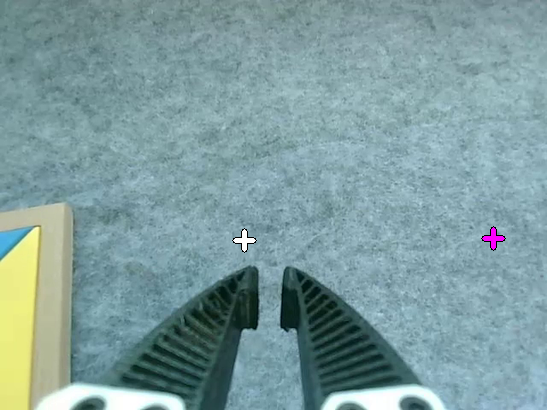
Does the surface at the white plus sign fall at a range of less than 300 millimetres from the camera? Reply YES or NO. YES
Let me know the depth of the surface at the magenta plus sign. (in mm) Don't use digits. One hundred seventy-eight millimetres
